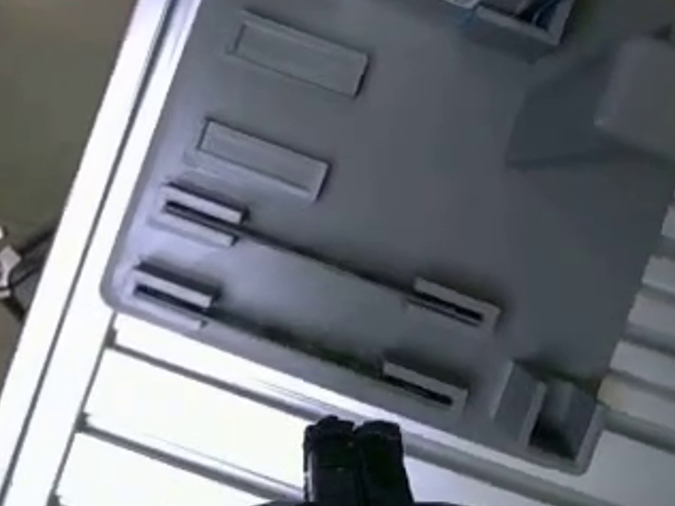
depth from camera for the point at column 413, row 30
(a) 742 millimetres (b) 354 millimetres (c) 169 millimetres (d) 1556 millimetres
(b)
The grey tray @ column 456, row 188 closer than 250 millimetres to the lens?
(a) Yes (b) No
(b)
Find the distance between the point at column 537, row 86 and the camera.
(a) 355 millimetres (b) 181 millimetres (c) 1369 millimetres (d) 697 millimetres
(a)
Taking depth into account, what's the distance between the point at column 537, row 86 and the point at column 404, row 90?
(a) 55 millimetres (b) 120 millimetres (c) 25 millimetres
(a)
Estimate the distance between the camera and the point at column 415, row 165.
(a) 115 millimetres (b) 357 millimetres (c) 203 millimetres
(b)
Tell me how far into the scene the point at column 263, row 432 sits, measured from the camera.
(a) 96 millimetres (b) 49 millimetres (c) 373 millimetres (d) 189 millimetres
(c)
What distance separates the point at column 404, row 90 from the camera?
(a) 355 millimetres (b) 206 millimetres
(a)
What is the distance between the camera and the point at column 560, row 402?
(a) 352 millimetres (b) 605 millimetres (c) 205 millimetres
(a)
